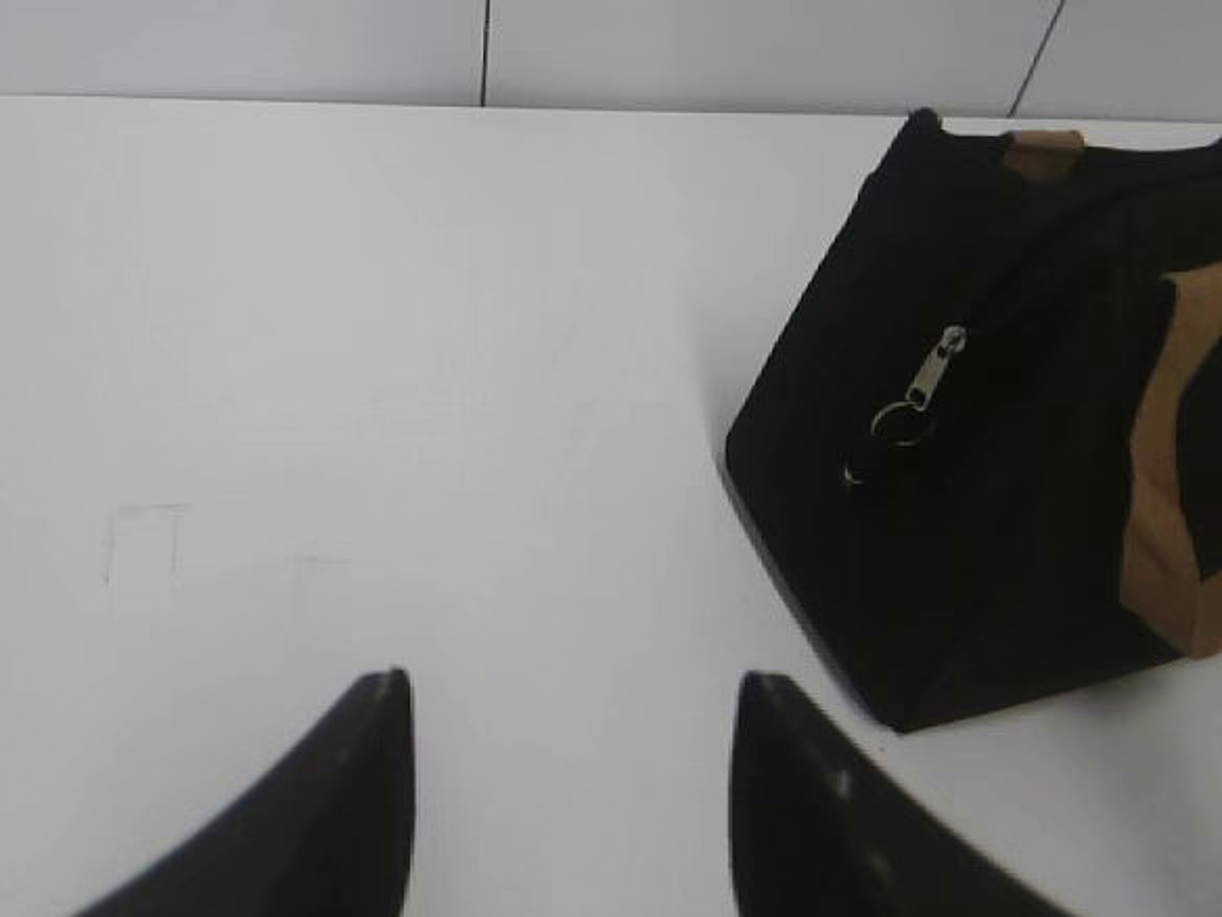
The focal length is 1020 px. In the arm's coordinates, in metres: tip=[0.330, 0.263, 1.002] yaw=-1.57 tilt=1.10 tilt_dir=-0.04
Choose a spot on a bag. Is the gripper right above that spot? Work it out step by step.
Bag: at (992, 484)
Spot straight below the gripper: below the image
Error right in the image ≈ 0.138 m
Error up in the image ≈ 0.153 m
Image right, in the arm's axes = (cos(yaw), sin(yaw)) = (cos(-1.57), sin(-1.57)) = (0.001, -1.000)
Image up, in the arm's axes = (-sin(yaw), cos(yaw)) = (1.000, 0.001)
Move = error right · image right + error up · image up = 0.138 · (0.001, -1.000) + 0.153 · (1.000, 0.001) = (0.153, -0.138) m
Target = tip + move = (0.330, 0.263) + (0.153, -0.138) = (0.483, 0.125) m
Length of the move = √(0.153² + (-0.138)²) = 0.206 m
Lined up (within 0.02 m)? 0.206 ≥ 0.02, so no
